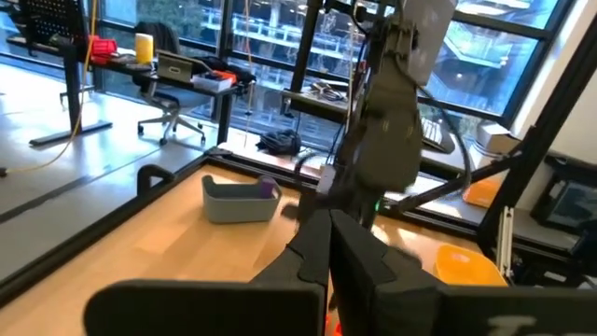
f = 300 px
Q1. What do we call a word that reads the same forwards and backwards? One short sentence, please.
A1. It is called a palindrome.

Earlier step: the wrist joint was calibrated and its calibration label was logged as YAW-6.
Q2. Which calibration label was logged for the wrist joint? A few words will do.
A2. Label YAW-6

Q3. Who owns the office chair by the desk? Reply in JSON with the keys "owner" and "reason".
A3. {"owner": null, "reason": "can't tell from the photo"}

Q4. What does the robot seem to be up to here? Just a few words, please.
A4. Probably tabletop object handling

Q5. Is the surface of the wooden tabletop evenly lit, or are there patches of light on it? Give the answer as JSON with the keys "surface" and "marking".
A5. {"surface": "wooden tabletop", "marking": "bright patches of light"}

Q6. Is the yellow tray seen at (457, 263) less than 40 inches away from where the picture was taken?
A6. yes

